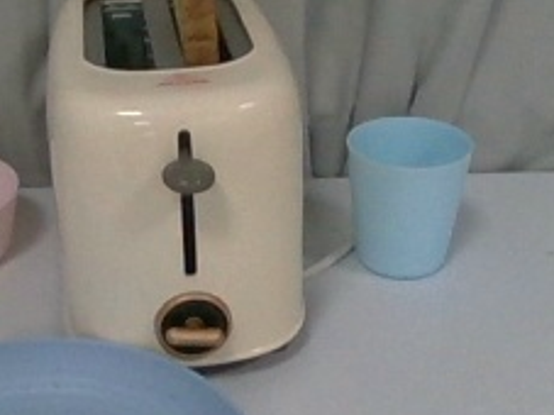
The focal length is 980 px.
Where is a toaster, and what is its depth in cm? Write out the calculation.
Location: (174, 152)
Opposite edges: (53, 175), (302, 171)
Apparent size = √((302 - 53)² + (175 - 171)²) = 249 px
Actual size ≈ 12.6 cm
Depth = focal length · actual size / apparent size = 980 · 12.6 / 249 = 49.6 cm
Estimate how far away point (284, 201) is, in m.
0.498
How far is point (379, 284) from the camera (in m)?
0.613
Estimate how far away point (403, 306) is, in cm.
59.1
